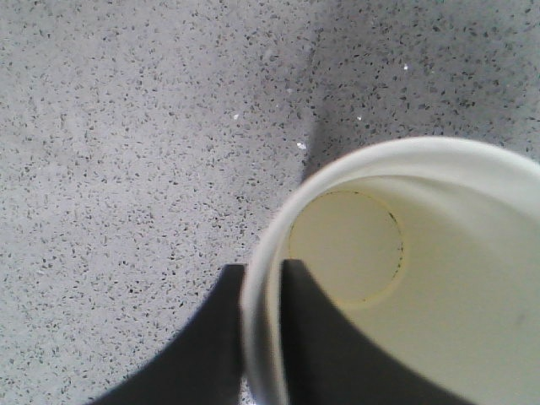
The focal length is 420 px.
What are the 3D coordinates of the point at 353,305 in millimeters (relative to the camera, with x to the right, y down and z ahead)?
(49, 64, 221)

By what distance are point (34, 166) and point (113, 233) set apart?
0.06 metres

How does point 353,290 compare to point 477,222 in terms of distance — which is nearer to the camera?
point 477,222

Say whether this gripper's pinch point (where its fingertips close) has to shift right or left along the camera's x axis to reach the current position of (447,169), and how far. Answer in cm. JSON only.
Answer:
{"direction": "right", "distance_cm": 4.8}

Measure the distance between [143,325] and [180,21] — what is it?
0.18 metres

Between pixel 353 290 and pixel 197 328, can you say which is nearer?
pixel 197 328

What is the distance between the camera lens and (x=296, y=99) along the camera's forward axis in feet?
0.76

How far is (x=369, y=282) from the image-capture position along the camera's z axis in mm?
221

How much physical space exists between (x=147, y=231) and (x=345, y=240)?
11.3 cm

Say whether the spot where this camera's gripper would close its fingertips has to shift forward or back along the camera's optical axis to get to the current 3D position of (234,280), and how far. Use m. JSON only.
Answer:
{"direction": "back", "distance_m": 0.018}

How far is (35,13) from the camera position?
0.827 feet

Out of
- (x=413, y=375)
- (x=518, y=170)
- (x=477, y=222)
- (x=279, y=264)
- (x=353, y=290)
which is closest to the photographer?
(x=413, y=375)

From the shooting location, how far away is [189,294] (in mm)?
238

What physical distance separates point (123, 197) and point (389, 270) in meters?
0.15

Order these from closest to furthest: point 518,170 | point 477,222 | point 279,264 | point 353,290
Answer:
point 518,170 < point 279,264 < point 477,222 < point 353,290

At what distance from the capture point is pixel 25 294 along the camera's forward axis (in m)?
0.25

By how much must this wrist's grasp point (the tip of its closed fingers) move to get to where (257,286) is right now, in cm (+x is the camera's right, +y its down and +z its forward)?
(-0.1, -0.7, -2.4)

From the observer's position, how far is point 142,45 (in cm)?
24.3

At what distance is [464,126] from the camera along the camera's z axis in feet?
0.72

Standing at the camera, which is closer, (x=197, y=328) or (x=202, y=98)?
(x=197, y=328)

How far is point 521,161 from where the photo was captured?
0.09 metres

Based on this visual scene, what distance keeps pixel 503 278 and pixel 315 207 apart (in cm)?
10.5

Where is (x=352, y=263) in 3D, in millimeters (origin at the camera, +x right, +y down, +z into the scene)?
(49, 42, 223)

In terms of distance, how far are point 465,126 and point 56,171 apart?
0.763 feet

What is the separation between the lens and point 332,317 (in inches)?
3.37

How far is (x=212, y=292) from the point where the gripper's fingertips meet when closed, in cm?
2.9

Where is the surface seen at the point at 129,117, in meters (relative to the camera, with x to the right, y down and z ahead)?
(-0.077, -0.040, 0.243)
